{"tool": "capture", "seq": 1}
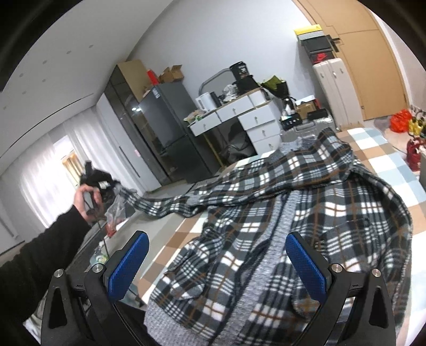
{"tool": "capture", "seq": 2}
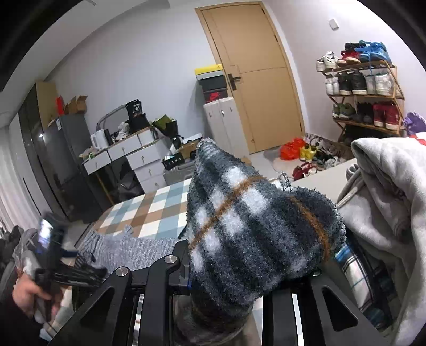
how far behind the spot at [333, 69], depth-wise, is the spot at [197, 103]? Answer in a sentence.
The extra depth of the spot at [197, 103] over the spot at [333, 69] is 0.89 metres.
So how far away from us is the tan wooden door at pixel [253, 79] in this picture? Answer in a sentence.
From the lens, the tan wooden door at pixel [253, 79] is about 1.55 metres away.
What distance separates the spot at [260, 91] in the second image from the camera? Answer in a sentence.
The range from the camera to the spot at [260, 91] in the second image is 1.61 metres.
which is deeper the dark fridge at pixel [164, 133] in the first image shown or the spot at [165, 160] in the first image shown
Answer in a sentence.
Between the spot at [165, 160] in the first image shown and the dark fridge at pixel [164, 133] in the first image shown, the one that lies farther from the camera is the spot at [165, 160] in the first image shown.
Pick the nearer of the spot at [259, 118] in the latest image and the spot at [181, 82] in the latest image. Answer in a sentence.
Between the spot at [259, 118] in the latest image and the spot at [181, 82] in the latest image, the lens is nearest to the spot at [181, 82] in the latest image.
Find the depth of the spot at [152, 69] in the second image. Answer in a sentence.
The z-distance from the camera to the spot at [152, 69] in the second image is 1.39 metres.
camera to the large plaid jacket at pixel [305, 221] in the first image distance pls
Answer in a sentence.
Looking through the camera, the large plaid jacket at pixel [305, 221] in the first image is about 0.25 metres away.
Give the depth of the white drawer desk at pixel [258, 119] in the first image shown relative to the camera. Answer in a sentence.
Relative to the camera, the white drawer desk at pixel [258, 119] in the first image shown sits at a depth of 1.41 metres.
